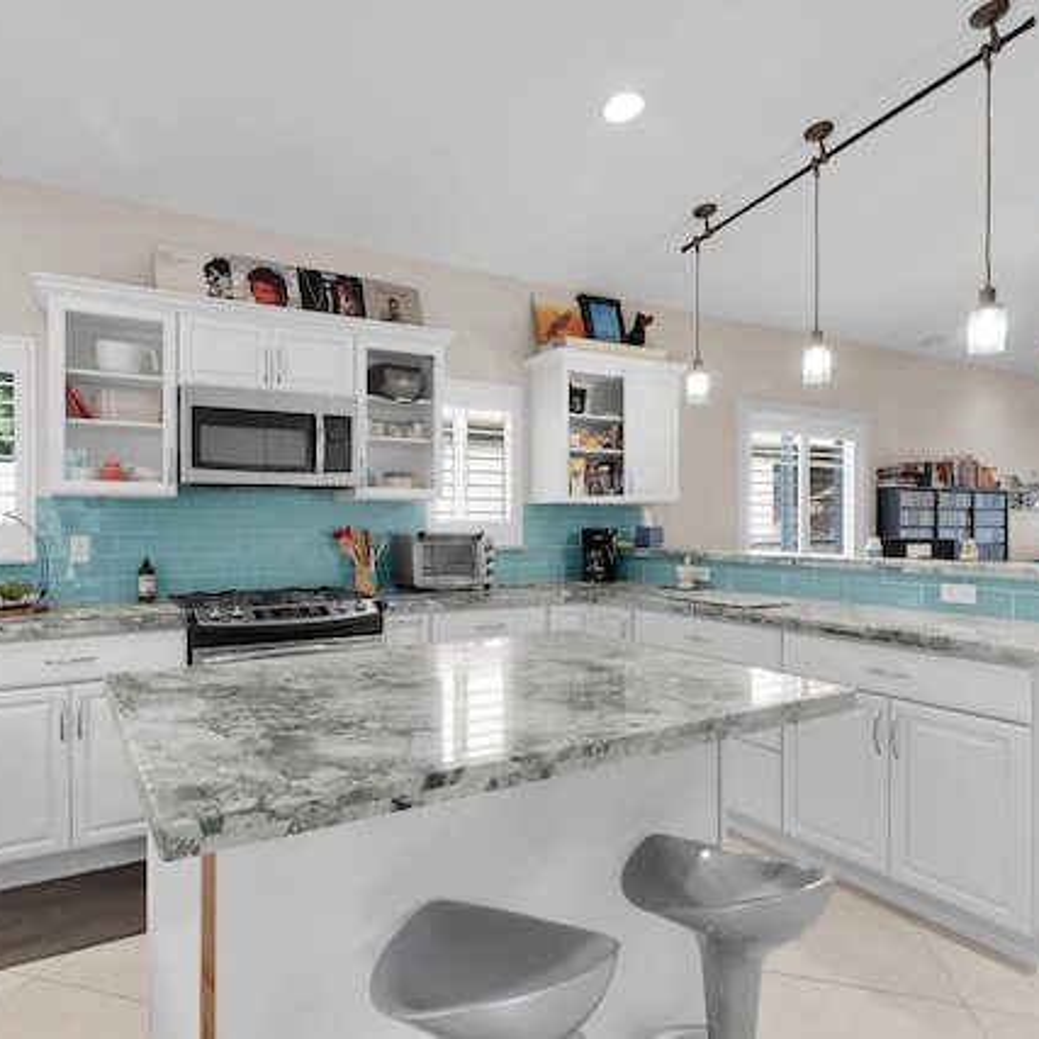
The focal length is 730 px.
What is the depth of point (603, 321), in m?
4.482
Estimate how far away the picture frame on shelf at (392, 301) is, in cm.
380.3
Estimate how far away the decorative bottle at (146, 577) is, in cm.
318.9
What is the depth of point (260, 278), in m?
3.428
